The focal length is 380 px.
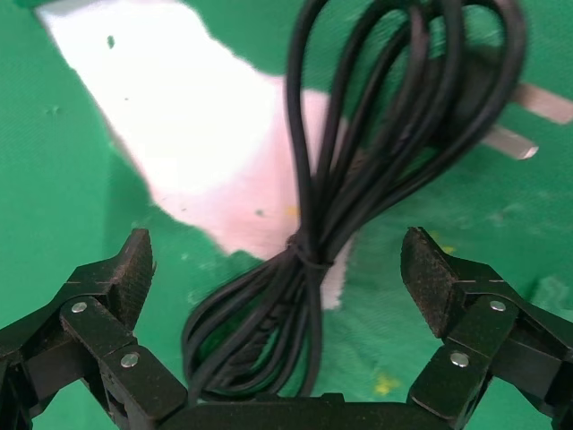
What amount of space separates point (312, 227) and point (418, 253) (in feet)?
0.130

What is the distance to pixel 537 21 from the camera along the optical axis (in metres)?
0.146

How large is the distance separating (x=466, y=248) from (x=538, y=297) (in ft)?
0.119

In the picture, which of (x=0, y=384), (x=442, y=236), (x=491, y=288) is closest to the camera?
(x=0, y=384)

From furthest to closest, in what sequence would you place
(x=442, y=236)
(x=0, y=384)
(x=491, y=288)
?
(x=442, y=236) > (x=491, y=288) > (x=0, y=384)

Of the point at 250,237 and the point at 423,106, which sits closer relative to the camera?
the point at 423,106

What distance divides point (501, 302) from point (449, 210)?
0.221 ft

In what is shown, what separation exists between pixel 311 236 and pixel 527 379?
0.239ft

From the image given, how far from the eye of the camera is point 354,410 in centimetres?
7.3

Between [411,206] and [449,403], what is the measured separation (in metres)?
0.106

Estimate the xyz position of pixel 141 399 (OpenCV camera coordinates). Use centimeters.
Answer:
(-2.8, 3.6, 7.3)

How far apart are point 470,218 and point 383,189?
57 millimetres

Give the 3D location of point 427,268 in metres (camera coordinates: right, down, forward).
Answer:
(0.048, 0.019, 0.140)

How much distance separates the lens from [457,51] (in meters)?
0.124

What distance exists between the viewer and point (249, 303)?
16.7cm

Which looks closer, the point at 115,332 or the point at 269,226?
the point at 115,332

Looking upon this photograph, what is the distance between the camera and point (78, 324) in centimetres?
9.2

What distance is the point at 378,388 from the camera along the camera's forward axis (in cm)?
19.3

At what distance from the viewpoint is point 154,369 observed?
0.262ft

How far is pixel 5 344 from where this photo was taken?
0.285 ft

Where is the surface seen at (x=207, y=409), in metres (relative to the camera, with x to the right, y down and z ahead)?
(-0.015, 0.036, 0.070)

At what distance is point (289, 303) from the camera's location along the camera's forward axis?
0.521ft
